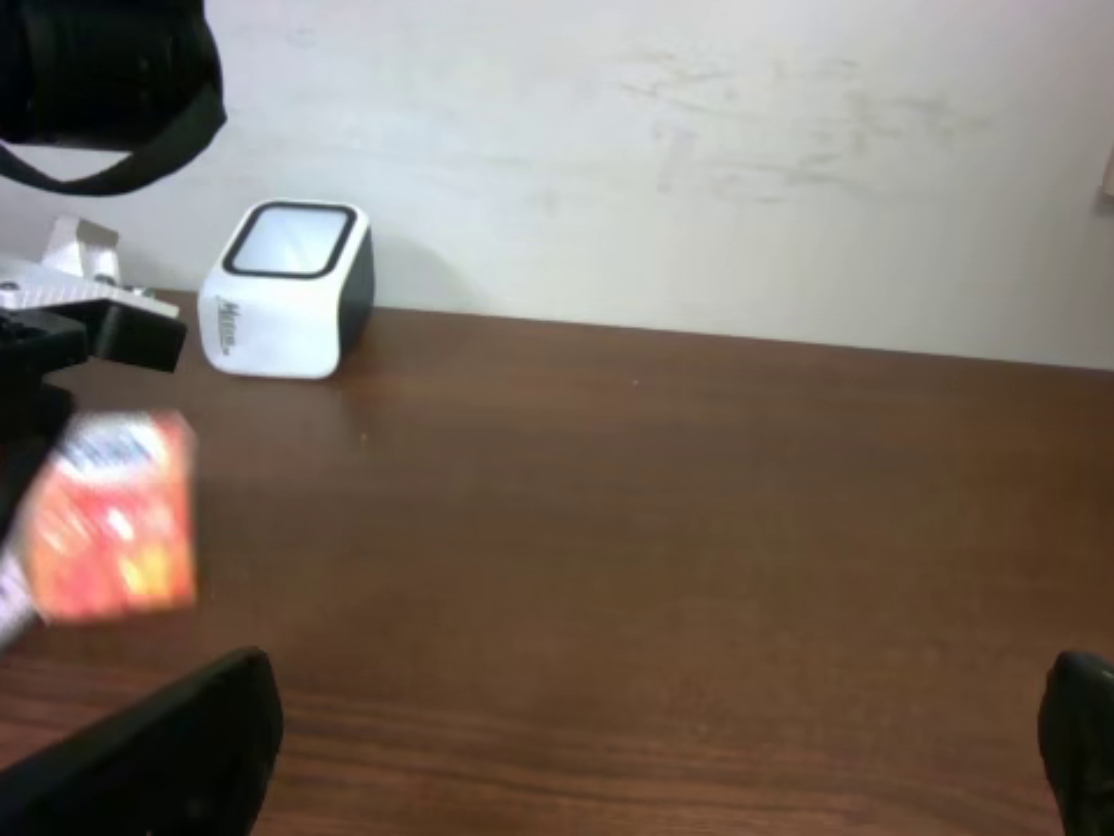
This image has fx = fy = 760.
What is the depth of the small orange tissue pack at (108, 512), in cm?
31.3
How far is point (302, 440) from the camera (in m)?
0.443
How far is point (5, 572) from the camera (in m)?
0.287
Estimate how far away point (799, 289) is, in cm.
60.9
